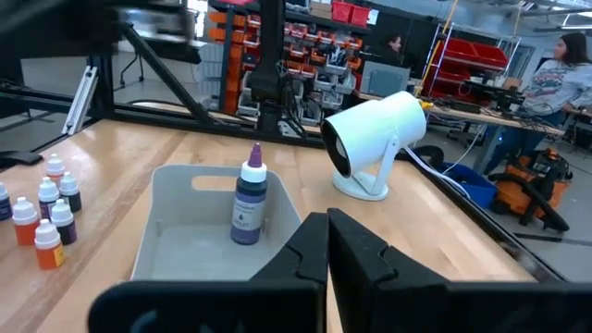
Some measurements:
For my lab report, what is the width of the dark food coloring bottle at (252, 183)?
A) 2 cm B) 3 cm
B) 3 cm
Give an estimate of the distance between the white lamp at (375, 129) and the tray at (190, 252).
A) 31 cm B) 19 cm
A) 31 cm
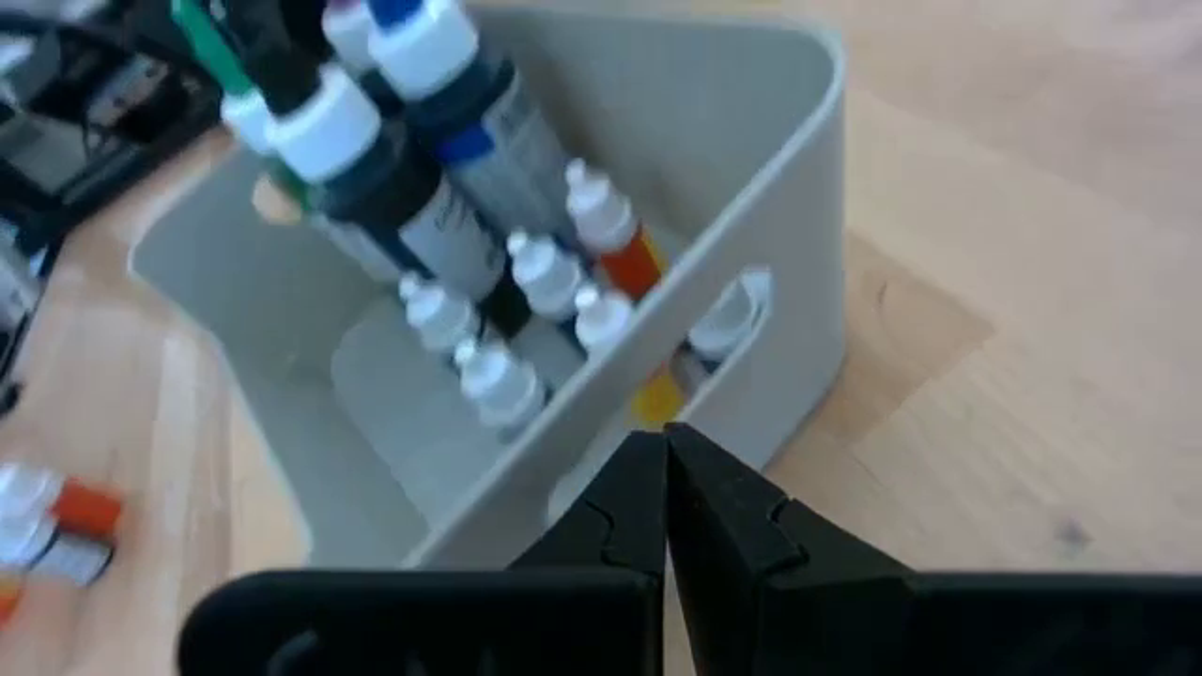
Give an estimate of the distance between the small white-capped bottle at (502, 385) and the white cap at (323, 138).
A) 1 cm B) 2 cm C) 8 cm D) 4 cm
C) 8 cm
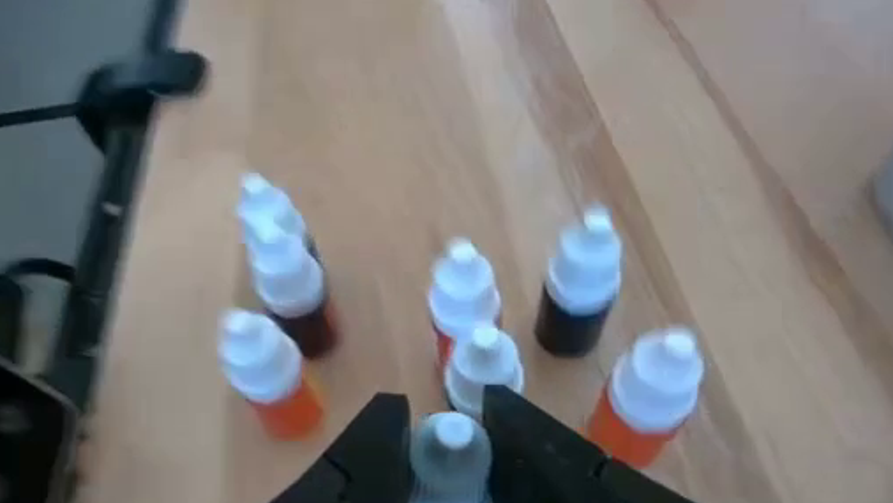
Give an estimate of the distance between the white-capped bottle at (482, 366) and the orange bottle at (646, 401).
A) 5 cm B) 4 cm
B) 4 cm
